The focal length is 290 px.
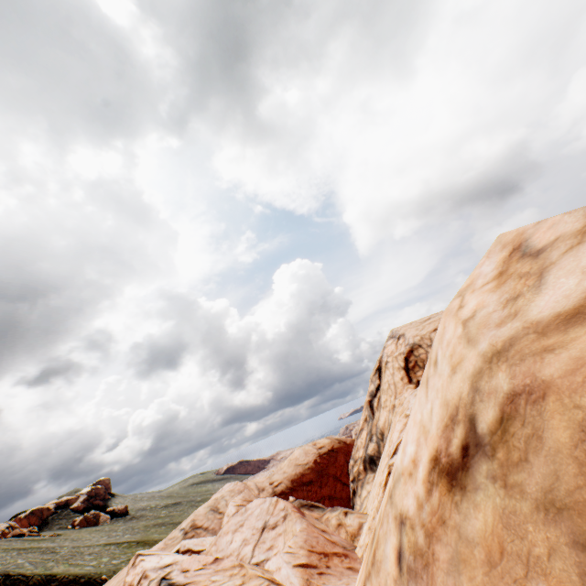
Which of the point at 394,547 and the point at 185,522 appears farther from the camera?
the point at 185,522

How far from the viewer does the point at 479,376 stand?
1.45m

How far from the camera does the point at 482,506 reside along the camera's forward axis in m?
1.22

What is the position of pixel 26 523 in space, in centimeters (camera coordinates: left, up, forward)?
(6792, -5860, 7456)

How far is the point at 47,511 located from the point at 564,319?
387ft

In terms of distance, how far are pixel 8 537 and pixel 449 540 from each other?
96776mm

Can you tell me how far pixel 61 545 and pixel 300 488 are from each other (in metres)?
62.3

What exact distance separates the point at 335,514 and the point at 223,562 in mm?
7742

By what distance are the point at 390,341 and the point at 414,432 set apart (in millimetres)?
20100

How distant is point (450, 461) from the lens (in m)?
1.55

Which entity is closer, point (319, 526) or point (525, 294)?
point (525, 294)

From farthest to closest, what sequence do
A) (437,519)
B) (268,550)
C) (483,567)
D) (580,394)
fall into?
(268,550)
(437,519)
(483,567)
(580,394)

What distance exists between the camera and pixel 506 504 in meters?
1.09

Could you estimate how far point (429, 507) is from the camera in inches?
65.1

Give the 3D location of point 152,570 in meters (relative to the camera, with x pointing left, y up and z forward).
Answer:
(5.94, -11.74, 12.38)

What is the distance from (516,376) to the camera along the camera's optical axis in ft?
3.83

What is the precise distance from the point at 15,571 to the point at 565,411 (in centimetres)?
4562

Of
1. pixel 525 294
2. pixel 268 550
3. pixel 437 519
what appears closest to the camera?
pixel 525 294

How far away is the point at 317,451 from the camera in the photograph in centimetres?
2722

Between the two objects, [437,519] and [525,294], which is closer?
[525,294]

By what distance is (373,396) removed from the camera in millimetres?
21062

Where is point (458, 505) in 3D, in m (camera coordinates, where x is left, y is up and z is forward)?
(-0.78, -1.00, 1.38)

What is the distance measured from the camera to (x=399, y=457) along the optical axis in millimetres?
2455
